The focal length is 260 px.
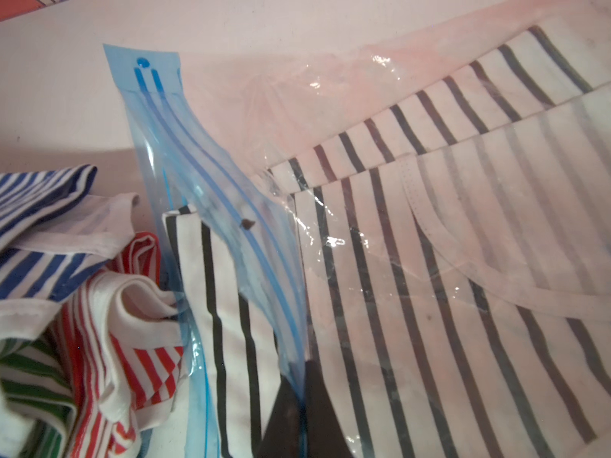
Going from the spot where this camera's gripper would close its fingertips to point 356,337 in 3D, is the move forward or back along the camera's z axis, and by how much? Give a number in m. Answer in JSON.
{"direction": "forward", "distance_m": 0.048}

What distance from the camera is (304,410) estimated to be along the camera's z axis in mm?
72

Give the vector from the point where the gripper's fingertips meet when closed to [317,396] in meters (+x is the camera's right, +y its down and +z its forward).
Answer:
(0.004, -0.005, -0.020)

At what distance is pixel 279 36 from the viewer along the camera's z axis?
21.8cm

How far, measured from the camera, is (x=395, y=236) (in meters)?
0.15

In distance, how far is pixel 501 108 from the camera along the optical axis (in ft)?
0.54

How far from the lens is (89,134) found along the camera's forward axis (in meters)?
0.23

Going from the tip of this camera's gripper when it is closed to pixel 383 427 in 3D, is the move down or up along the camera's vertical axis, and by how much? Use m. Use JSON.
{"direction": "down", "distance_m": 0.044}

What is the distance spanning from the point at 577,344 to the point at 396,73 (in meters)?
0.18

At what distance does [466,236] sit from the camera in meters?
0.15

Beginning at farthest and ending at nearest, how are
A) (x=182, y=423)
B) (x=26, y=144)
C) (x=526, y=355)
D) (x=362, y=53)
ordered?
(x=26, y=144) > (x=362, y=53) > (x=182, y=423) > (x=526, y=355)

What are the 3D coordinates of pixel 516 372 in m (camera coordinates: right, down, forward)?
(0.104, 0.066, 0.128)

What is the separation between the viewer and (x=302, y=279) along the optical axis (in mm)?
157

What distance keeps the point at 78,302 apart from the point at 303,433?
11.9 centimetres

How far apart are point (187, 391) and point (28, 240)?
113 mm

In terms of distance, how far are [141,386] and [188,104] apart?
0.637ft

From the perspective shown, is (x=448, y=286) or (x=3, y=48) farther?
(x=3, y=48)

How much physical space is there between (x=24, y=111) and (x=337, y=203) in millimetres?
331

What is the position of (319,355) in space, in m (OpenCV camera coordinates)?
(0.007, 0.066, 0.145)

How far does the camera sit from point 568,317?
0.426ft

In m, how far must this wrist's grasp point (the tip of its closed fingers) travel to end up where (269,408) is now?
0.06

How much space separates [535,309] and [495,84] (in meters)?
0.13

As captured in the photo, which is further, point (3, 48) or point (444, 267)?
point (3, 48)

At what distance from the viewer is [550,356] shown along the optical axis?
0.417 ft

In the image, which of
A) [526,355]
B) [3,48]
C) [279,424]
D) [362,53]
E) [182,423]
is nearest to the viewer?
[279,424]

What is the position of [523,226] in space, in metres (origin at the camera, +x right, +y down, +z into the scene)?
(0.121, -0.001, 0.143)
